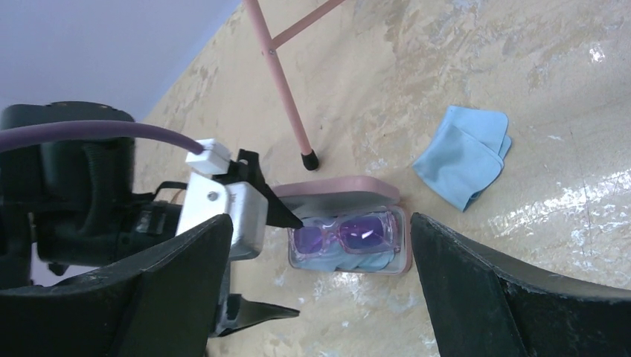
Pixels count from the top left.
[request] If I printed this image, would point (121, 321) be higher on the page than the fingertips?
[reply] No.
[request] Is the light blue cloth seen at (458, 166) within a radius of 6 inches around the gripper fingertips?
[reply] No.
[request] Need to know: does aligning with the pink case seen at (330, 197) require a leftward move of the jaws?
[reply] No.
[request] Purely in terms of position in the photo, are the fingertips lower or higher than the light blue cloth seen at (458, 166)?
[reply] The fingertips are lower in the photo.
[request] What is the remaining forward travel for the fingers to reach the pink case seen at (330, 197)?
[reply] Along the gripper's pointing direction, the pink case seen at (330, 197) lies ahead of the fingertips by 12.2 centimetres.
